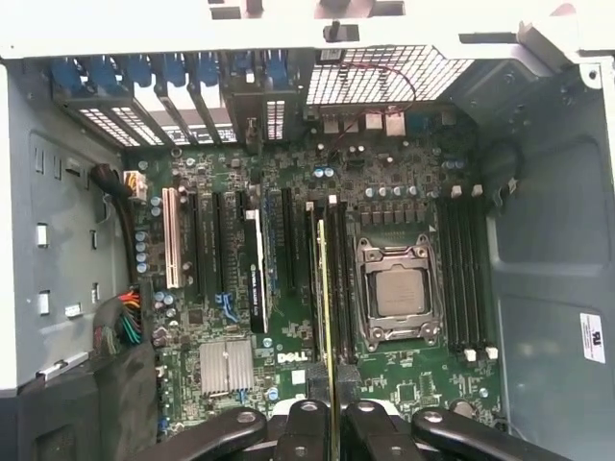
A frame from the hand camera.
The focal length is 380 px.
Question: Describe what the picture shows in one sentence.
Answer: A gripper holds a thin upright board over the inside of an open desktop computer case, where a green Dell motherboard with a processor, memory slots and expansion slots is visible.

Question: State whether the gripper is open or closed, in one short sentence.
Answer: The gripper is closed on a thin board.

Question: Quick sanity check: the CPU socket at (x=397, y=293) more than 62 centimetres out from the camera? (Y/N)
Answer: N

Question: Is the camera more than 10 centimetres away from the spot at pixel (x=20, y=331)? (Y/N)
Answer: Y

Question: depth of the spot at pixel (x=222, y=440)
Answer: 8.7 centimetres

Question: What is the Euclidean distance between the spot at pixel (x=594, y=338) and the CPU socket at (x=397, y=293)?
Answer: 14.5 centimetres

